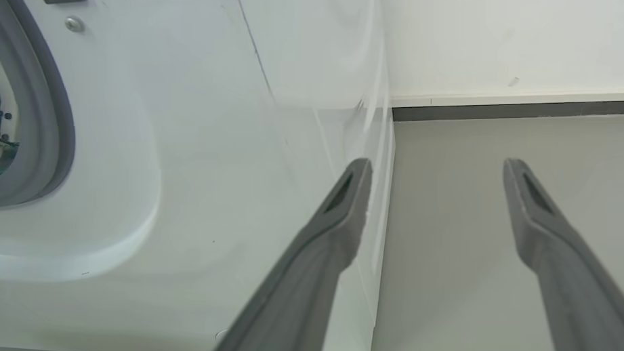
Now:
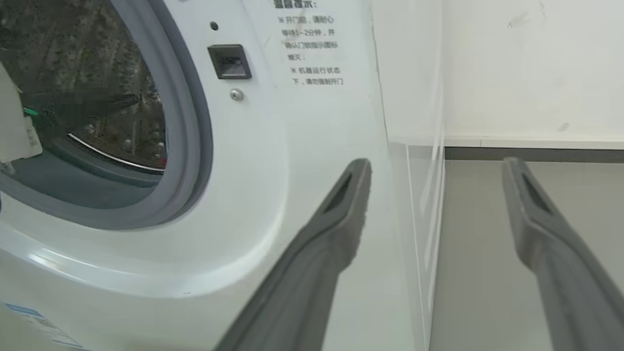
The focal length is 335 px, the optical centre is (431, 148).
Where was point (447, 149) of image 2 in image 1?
[394, 110]
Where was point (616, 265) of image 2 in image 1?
[564, 214]
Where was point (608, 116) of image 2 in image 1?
[556, 68]
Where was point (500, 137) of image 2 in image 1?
[450, 95]
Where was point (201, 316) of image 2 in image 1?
[107, 300]
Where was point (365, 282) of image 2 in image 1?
[279, 246]
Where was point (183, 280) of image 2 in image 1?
[78, 262]
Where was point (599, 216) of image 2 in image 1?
[549, 169]
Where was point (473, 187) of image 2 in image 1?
[424, 148]
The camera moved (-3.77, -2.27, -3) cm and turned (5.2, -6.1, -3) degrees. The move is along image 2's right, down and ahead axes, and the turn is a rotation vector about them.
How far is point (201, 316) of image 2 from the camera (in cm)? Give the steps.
Same point in image 1: (107, 300)
Lens distortion: too large to triangulate
Estimated depth ≈ 36.2 cm
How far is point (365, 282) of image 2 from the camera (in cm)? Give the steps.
Same point in image 1: (279, 246)
Lens distortion: small
Without the rotation = (279, 246) rotated by (-5.2, 6.1, 3) degrees = (311, 268)
Parallax in x = 311 - 365 = -54 px
Pixels from centre = 311 - 431 = -120 px
Depth = (focal length * move right - pixels from centre * move ahead) / parallax = (335 * (-3.77) - (-120) * (-3)) / (-54) = (-1262.95 - 360) / (-54) = -1622.95 / (-54) = 30.1 cm
